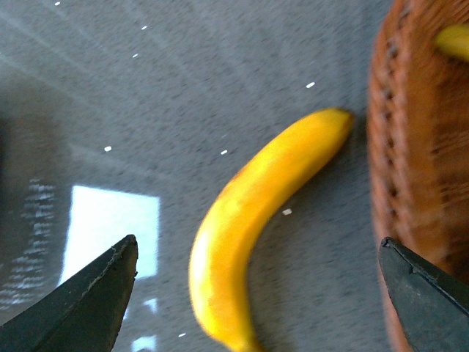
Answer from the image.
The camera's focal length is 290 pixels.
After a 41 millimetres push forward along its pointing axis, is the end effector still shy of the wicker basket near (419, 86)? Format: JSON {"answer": true}
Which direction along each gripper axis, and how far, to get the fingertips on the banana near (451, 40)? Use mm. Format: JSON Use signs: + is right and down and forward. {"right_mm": 114, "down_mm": -56, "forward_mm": 105}
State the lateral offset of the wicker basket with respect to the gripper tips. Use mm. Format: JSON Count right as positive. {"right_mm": 98}
